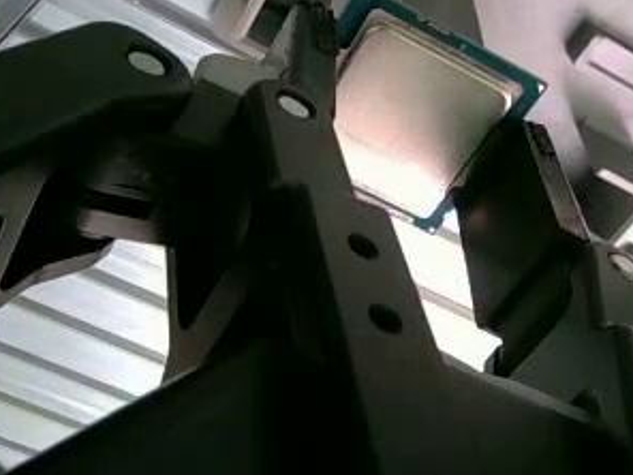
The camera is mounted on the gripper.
Input: Judging by depth only, is the point at (135,152) nearer to the viewer than the point at (499,322)? Write 1 for yes and 0 for no.
Output: 1
Input: Is the point at (311,11) nearer the camera than the point at (486,433) is? Write 1 for yes and 0 for no.
Output: 0
Input: Distance of the point at (127,37) from the lens? No need to be exact. Reply in plain English.
Output: The point at (127,37) lies at roughly 0.11 m from the camera.
Input: What's the distance to the point at (157,409) from the camera position? No need to be exact. Reply in plain English.
Output: The depth of the point at (157,409) is 0.07 m.
Input: how far is the point at (127,37) from the point at (552,403) in real life
No need to be exact. Reply in plain English.
Output: The actual distance between the point at (552,403) and the point at (127,37) is close to 0.07 m.
Input: How far is the point at (486,433) from the point at (311,11)? No need to be exact. Reply in plain English.
Output: In the real scene, the point at (486,433) and the point at (311,11) are separated by 0.09 m, point to point.
Input: In this picture, how far from the camera is the point at (552,403)? No need to be exact. Reply in plain English.
Output: The z-distance from the camera to the point at (552,403) is 0.09 m.
Input: how far apart the point at (157,409) and the point at (499,322)
No need to be exact. Reply in plain English.
Output: As the crow flies, the point at (157,409) to the point at (499,322) is 0.08 m.
